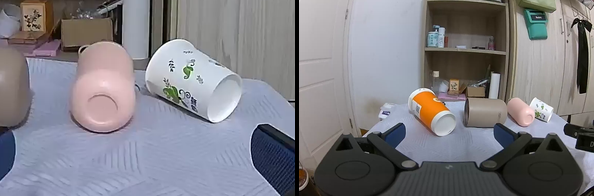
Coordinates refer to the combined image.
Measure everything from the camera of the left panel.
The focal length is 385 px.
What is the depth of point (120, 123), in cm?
33.2
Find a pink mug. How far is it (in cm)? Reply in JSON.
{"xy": [103, 94], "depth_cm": 32.3}
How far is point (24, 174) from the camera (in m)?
0.263
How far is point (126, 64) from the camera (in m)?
0.373
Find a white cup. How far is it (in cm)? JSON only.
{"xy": [193, 81], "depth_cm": 35.9}
